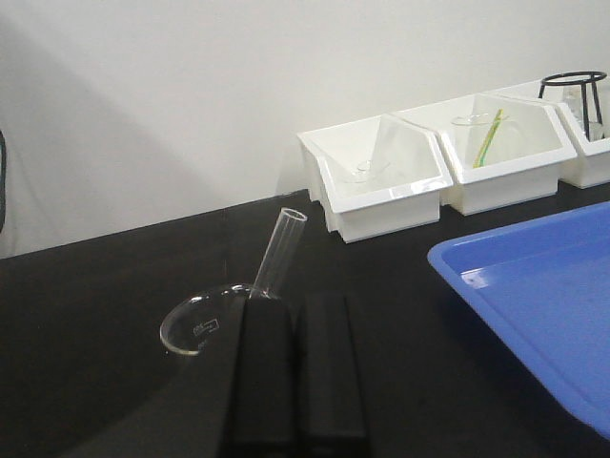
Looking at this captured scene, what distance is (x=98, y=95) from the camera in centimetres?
75.5

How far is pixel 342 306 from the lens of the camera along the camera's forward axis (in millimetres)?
103

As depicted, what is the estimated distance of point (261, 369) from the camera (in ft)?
0.280

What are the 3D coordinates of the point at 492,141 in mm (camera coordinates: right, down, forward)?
(279, -96, 663)

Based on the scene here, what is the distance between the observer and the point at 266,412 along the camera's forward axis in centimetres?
7.6

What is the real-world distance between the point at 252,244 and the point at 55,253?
35.2cm

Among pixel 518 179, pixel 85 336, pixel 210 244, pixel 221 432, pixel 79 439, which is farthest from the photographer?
pixel 210 244

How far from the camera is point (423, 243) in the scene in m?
0.560

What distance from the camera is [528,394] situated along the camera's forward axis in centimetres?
32.7

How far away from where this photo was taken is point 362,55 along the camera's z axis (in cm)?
78.5

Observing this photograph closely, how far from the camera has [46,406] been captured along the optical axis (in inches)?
16.32

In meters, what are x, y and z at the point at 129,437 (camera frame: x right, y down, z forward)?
(-0.023, 0.031, 0.065)

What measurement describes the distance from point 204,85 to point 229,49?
0.232ft

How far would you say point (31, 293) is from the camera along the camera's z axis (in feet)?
2.119

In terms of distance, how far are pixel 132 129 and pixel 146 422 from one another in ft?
2.521

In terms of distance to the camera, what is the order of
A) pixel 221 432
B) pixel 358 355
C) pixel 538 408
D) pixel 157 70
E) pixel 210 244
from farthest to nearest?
pixel 157 70, pixel 210 244, pixel 538 408, pixel 358 355, pixel 221 432

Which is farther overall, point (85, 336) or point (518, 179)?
point (518, 179)

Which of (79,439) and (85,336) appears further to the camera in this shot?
(85,336)

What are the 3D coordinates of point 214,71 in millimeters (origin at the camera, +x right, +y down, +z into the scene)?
(-130, -226, 764)

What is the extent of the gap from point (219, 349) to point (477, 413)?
0.291 metres

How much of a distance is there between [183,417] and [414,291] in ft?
1.401

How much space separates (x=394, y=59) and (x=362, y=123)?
13.3 centimetres

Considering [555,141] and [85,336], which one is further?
[555,141]
